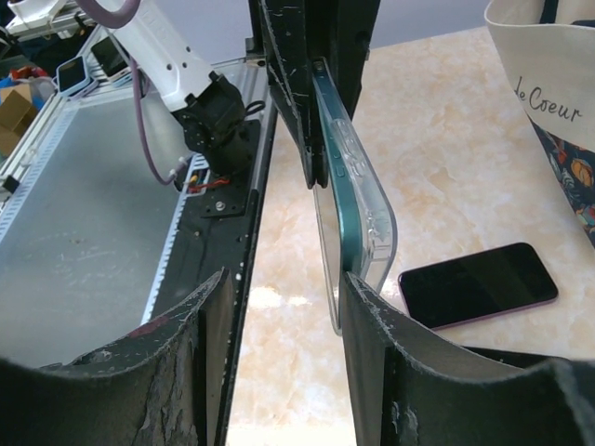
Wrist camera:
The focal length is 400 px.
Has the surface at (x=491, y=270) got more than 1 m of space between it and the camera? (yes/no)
No
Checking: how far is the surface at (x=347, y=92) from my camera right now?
Around 21.4 cm.
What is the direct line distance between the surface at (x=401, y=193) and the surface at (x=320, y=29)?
I get 33.1 cm.
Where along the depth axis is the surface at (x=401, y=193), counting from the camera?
About 52.1 cm from the camera.
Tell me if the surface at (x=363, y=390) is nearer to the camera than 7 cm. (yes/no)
No
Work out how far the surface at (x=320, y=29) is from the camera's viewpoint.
Close to 22.1 cm.
